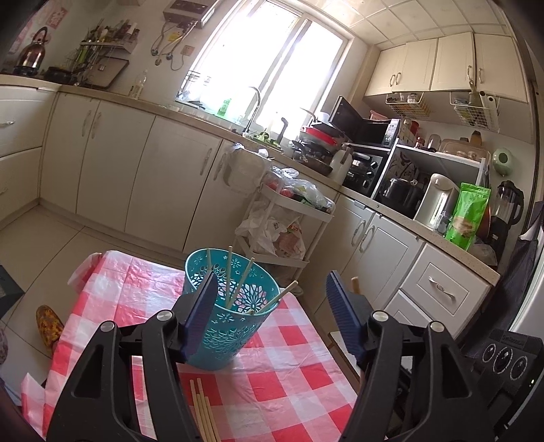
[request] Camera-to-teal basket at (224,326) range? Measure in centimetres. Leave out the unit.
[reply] 21.2
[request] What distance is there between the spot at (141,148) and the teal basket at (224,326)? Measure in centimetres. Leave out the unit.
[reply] 101.5
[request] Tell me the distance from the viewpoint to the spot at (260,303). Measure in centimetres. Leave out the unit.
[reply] 30.4
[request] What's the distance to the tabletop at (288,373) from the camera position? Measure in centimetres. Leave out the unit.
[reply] 31.0
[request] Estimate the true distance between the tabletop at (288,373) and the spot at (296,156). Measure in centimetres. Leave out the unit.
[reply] 115.1
